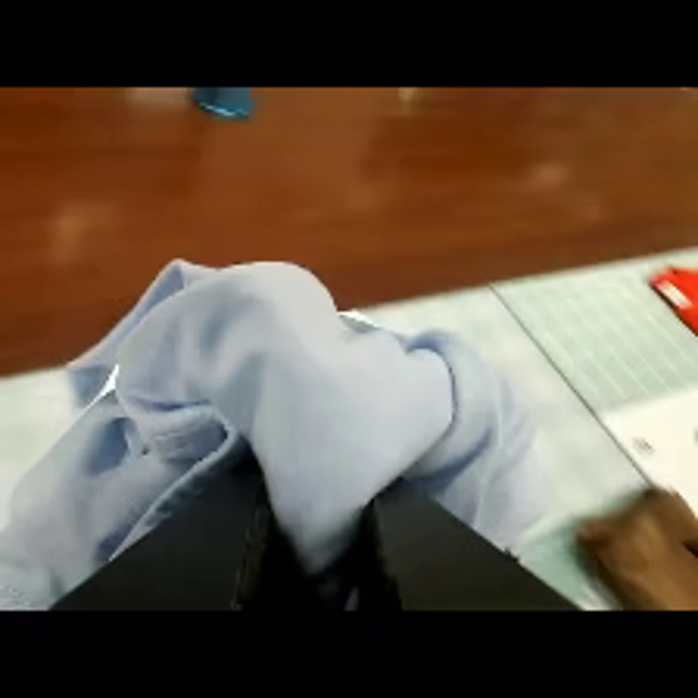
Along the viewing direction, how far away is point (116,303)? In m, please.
0.855

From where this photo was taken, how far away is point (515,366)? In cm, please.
98.7

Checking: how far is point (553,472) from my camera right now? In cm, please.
86.8

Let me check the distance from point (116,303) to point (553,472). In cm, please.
53.9

